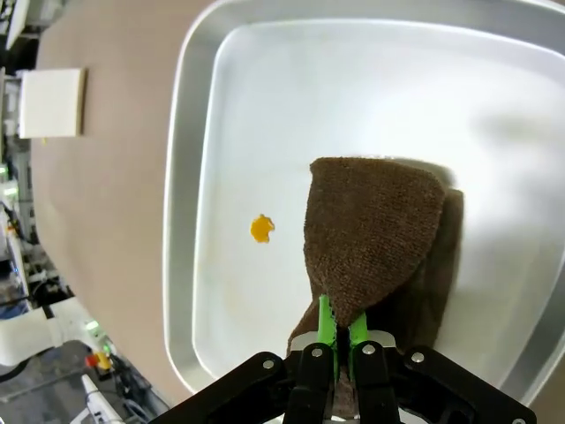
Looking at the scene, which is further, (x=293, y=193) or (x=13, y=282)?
(x=13, y=282)

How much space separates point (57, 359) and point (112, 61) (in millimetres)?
3829

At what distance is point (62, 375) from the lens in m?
2.717

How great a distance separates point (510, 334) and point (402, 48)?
173 mm

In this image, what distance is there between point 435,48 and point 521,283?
0.135m

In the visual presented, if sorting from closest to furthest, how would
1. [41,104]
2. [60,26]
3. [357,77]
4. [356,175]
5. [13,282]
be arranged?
[356,175] → [357,77] → [41,104] → [60,26] → [13,282]

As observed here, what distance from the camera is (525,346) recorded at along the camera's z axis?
5.31 inches

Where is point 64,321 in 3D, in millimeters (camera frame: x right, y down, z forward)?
(-562, 263, 696)

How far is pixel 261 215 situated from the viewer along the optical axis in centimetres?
23.2

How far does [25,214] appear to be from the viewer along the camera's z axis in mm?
1618

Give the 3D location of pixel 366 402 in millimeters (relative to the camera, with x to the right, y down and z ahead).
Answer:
(23, 46, 71)

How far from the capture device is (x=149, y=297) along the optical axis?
360 mm

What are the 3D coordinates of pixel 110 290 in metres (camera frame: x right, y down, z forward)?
(-0.251, 0.103, 0.435)

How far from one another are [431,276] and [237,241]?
15.0cm

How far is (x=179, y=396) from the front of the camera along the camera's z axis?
0.373 m

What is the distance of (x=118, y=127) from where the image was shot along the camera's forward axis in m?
0.342

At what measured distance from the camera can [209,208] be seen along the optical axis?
10.41 inches

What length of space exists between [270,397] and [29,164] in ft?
7.247

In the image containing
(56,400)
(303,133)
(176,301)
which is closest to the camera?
(303,133)

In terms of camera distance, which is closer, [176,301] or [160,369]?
[176,301]

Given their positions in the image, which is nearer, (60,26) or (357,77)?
(357,77)

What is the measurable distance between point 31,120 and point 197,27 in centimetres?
35.1

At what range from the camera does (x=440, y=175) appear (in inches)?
6.12
